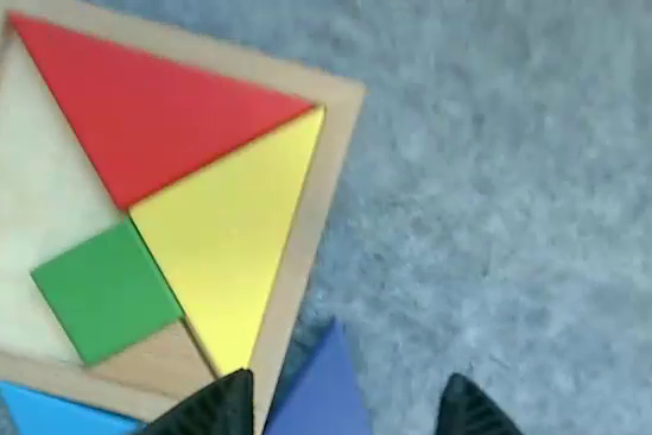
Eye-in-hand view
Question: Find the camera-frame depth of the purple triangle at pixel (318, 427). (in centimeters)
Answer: 17.5

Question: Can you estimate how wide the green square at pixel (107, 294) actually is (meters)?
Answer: 0.036

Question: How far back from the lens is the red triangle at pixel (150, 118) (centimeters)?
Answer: 16.9

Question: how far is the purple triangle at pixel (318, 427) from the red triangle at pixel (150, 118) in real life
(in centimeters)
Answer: 11.3

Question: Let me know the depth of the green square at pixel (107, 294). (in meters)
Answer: 0.172

